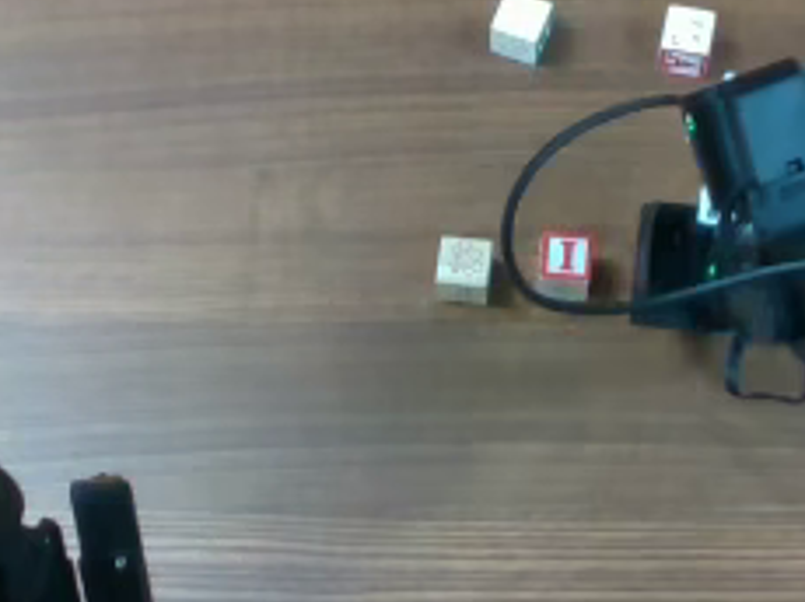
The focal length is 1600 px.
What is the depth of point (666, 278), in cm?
84.1
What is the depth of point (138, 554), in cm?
53.8
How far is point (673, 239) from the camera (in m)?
0.840
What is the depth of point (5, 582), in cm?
51.3
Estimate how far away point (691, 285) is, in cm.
84.4
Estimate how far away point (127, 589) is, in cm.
53.9
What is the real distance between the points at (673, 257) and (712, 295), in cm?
3.5
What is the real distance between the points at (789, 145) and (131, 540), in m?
0.353
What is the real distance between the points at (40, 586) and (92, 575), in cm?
2.5
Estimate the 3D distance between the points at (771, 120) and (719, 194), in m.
0.050
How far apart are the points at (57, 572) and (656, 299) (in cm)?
41.5
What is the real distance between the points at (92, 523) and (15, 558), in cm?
3.3
